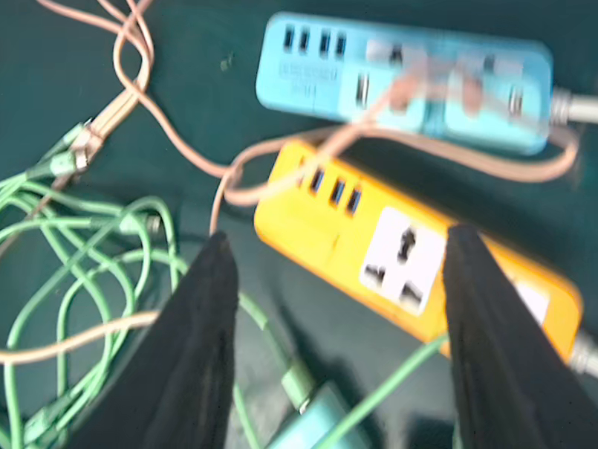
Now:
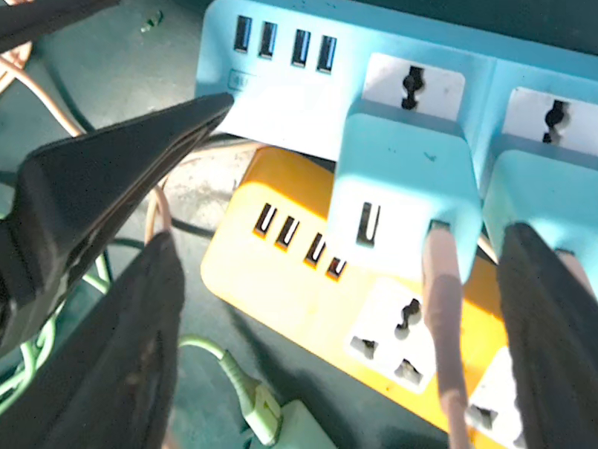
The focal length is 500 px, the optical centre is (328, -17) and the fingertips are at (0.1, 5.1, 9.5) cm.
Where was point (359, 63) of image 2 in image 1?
[359, 46]
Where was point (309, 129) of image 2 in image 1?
[331, 98]
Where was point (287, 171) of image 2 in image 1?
[315, 141]
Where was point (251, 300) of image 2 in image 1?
[290, 241]
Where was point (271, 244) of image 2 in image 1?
[305, 192]
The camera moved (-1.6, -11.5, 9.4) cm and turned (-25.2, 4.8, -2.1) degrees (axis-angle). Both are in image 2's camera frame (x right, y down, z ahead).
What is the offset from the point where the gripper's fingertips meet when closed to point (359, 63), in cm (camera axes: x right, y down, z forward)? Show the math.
In image 1: (359, 46)
Lens distortion: small
Without the rotation = (359, 46) rotated by (25.2, -4.8, 2.1) degrees = (319, -179)
Shift in y = -179 − 63 = -242 px
Pixels from centre = -179 − (-17) = -162 px
Depth = (focal length × move down − pixels from centre × move ahead) / shift = (500 × (-11.5) − (-162) × 9.4) / (-242) = (-5750 − (-1522.8)) / (-242) = -4227.2 / (-242) = 17.5 cm
Right of the camera ≈ 1.1 cm
Down from the camera ≈ 2.6 cm
From the fingertips = (right, down, depth) − fingertips = (1.1, 2.6, 17.5) − (0.1, 5.1, 9.5) = (1.0, -2.5, 8.0) cm
Would the fingertips close on that exact spot? no
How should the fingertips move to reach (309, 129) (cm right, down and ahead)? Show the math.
In image 1: (331, 98)
Lens distortion: small
Without the rotation = (331, 98) rotated by (25.2, -4.8, 2.1) degrees = (288, -126)
Shift in y = -126 − 129 = -255 px
Pixels from centre = -126 − (-17) = -109 px
Depth = (focal length × move down − pixels from centre × move ahead) / shift = (500 × (-11.5) − (-109) × 9.4) / (-255) = (-5750 − (-1024.6)) / (-255) = -4725.4 / (-255) = 18.5 cm
Right of the camera ≈ -0.7 cm
Down from the camera ≈ 5.0 cm
From the fingertips = (right, down, depth) − fingertips = (-0.7, 5.0, 18.5) − (0.1, 5.1, 9.5) = (-0.8, -0.1, 9.0) cm
Would the fingertips close on that exact spot? no
